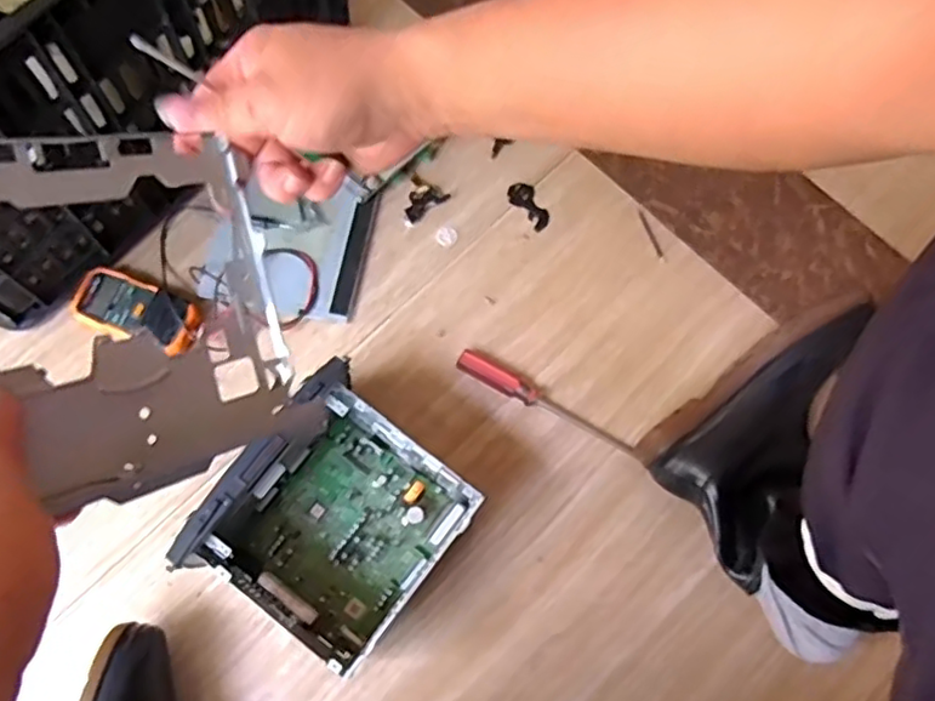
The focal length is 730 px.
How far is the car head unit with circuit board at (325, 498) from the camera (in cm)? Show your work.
Edge pixels: (346, 359), (178, 569)
Real size ≈ 23.1 cm
Apparent size = √((346 − 178)² + (569 − 359)²) = 269 px
Distance from the camera = focal length × real size ÷ apparent size = 730 × 23.1 ÷ 269 = 62.7 cm
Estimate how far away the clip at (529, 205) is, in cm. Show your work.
Edge pixels: (509, 185), (547, 227)
Real size ≈ 5.9 cm
Apparent size = √((547 − 509)² + (227 − 185)²) = 57 px
Distance from the camera = focal length × real size ÷ apparent size = 730 × 5.9 ÷ 57 = 75.6 cm
